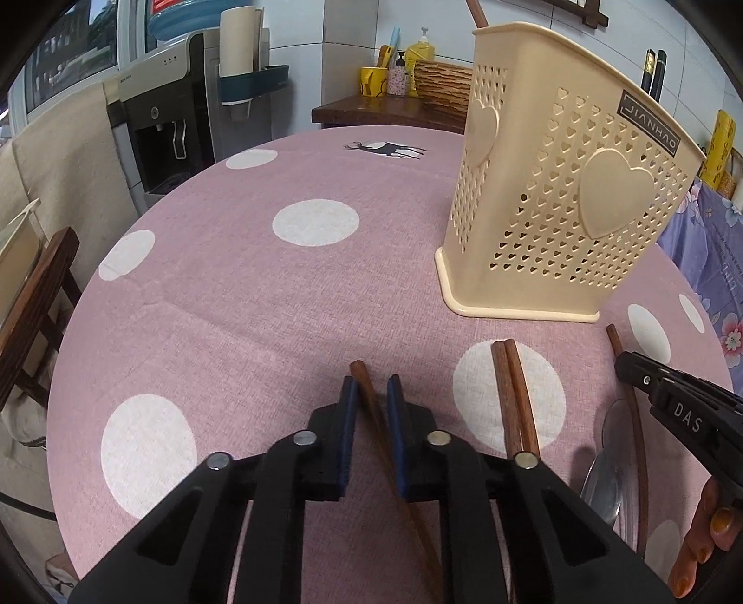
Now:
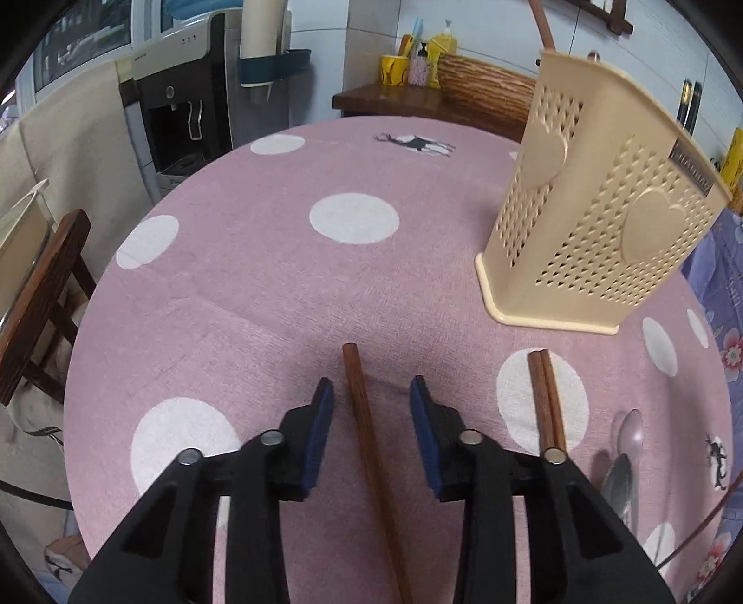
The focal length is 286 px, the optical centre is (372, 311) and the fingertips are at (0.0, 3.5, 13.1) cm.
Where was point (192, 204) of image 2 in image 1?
[169, 217]
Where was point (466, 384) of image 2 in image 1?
[418, 377]
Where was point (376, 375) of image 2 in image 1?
[322, 369]
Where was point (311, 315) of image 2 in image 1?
[264, 314]
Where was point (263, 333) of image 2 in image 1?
[219, 332]
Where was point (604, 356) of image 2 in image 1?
[583, 345]
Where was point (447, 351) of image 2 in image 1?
[399, 344]
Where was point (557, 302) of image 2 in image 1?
[521, 288]
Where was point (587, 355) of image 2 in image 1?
[562, 344]
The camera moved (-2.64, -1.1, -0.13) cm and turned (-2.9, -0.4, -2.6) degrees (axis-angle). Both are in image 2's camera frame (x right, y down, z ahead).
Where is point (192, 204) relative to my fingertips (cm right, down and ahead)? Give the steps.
Match in image 1: (169, 217)
Lens distortion: too large to triangulate
Depth ≈ 21.6 cm
Right of the camera ≈ -16.9 cm
Down from the camera ≈ -10.1 cm
Offset = (right, down, depth) - fingertips = (-16.9, -10.1, 21.6) - (0.0, 3.5, 13.1) = (-16.9, -13.6, 8.5) cm
Between the fingers? no
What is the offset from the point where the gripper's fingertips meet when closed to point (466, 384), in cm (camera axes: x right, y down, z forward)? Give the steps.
Match in image 1: (418, 377)
Lens distortion: too large to triangulate
Depth ≈ 13.9 cm
Right of the camera ≈ 4.9 cm
Down from the camera ≈ 3.8 cm
Offset = (right, down, depth) - fingertips = (4.9, 3.8, 13.9) - (0.0, 3.5, 13.1) = (4.9, 0.3, 0.8) cm
Between the fingers? maybe
